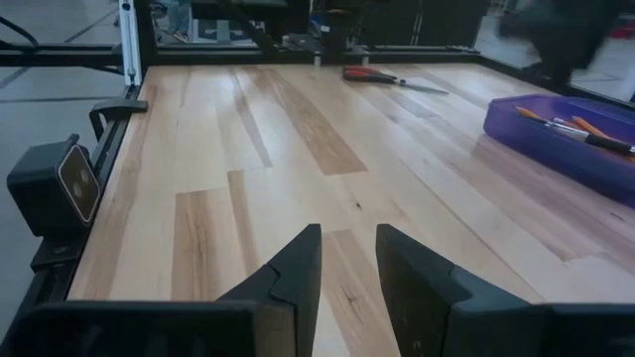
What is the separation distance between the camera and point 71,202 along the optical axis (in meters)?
0.200

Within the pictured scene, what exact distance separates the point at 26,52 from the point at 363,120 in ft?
1.801

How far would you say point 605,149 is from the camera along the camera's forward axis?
34.6cm

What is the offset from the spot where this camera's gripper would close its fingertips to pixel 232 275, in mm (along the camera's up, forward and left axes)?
(-41, 93, 64)

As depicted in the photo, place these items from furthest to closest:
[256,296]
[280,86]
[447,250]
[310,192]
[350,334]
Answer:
[280,86]
[310,192]
[447,250]
[350,334]
[256,296]

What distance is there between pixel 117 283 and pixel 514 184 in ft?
1.138

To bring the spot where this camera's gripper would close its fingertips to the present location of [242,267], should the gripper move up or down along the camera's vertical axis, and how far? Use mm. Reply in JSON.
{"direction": "down", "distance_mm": 38}

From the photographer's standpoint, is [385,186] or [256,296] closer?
[256,296]

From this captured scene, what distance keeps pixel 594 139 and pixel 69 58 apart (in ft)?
2.441

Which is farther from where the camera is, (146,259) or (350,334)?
(146,259)

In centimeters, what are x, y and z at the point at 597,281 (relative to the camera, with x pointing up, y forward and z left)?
(-7.0, 22.1, -19.4)

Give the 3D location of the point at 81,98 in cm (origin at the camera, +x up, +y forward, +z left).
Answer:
(60.4, 237.2, 175.2)

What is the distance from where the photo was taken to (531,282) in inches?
8.53

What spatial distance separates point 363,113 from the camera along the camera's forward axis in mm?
450

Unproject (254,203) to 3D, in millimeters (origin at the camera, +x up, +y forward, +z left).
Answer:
(-20, 265, 52)

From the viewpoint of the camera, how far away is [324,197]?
279 mm

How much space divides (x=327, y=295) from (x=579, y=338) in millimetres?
170

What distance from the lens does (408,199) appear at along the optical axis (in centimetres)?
28.6

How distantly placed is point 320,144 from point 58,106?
105.02 inches

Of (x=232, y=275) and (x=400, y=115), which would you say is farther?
(x=400, y=115)

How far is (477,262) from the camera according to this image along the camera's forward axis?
0.228m

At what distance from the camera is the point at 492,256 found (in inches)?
9.21

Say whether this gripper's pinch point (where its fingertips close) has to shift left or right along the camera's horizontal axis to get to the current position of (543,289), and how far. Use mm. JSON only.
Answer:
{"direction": "right", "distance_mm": 139}

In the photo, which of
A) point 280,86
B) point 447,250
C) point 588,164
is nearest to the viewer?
point 447,250

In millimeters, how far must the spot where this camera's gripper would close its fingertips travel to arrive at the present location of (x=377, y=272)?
117

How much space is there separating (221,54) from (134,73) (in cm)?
16.9

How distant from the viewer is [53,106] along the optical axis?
2.241 meters
